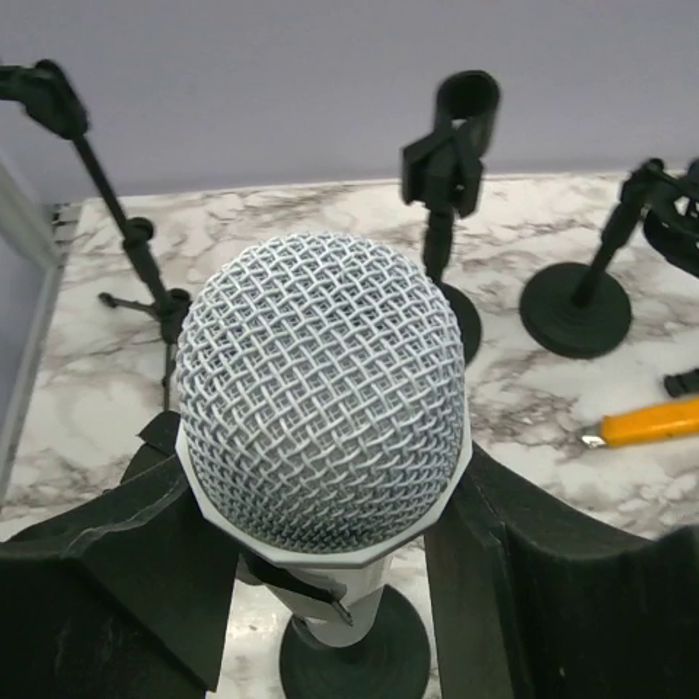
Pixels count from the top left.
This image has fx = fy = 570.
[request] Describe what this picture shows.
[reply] A gripper's dark fingers are around a microphone with a silvery mesh head, above a marble-patterned surface with black stands and an orange-handled tool.
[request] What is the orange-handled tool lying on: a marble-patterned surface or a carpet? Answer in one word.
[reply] Marble
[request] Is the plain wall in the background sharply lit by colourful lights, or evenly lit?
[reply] Evenly lit
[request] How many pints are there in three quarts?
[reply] Six pints
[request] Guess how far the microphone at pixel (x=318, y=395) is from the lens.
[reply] 8.3cm
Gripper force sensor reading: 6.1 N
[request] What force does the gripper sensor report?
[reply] The gripper force sensor reports 6.1 N.
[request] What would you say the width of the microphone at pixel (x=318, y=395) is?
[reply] 5.1cm
